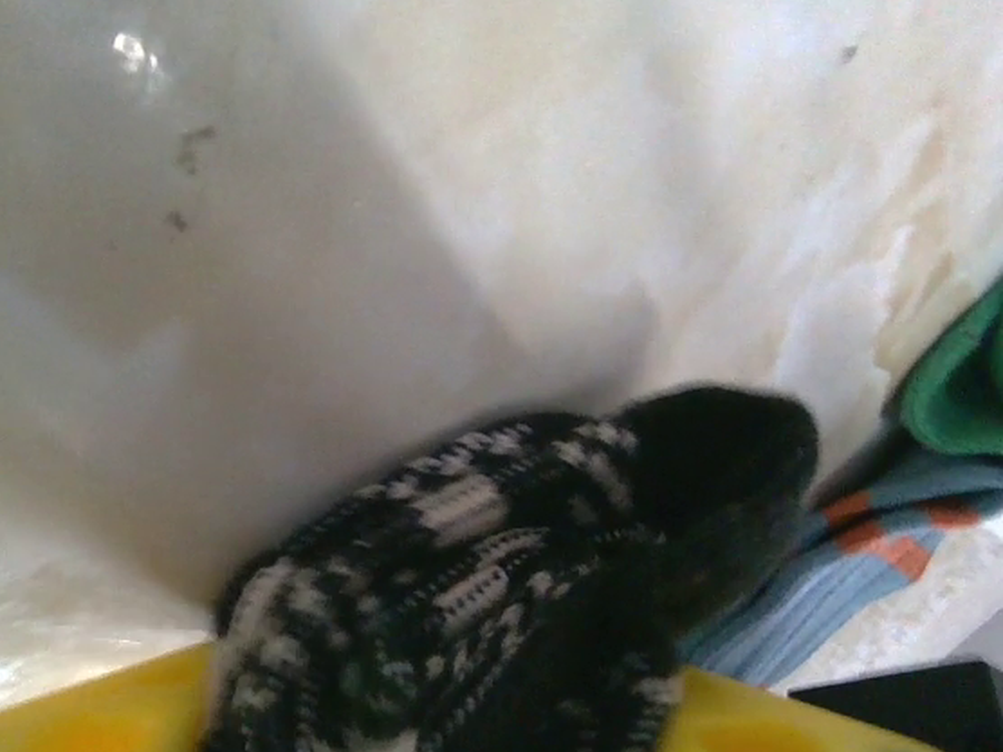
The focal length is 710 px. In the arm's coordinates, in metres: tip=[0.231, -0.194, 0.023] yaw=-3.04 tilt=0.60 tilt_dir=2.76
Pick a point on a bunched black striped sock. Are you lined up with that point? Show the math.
Bunched black striped sock: at (462, 576)
Going straight down, the gripper lands at: (370, 602)
Gap right in the image ≈ 0.001 m
Gap up in the image ≈ 0.029 m
Image right, in the arm's axes = (cos(yaw), sin(yaw)) = (cos(-3.04), sin(-3.04)) = (-0.995, -0.101)
Image up, in the arm's axes = (-sin(yaw), cos(yaw)) = (0.101, -0.995)
Move = gap right × image right + gap up × image up = 0.001 × (-0.995, -0.101) + 0.029 × (0.101, -0.995) = (0.002, -0.029) m
New position = tip + move = (0.231, -0.194) + (0.002, -0.029) = (0.233, -0.223) m
Length of the move = √(0.002² + (-0.029)²) = 0.029 m
Lined up (within 0.02 m)? 0.029 ≥ 0.02, so no
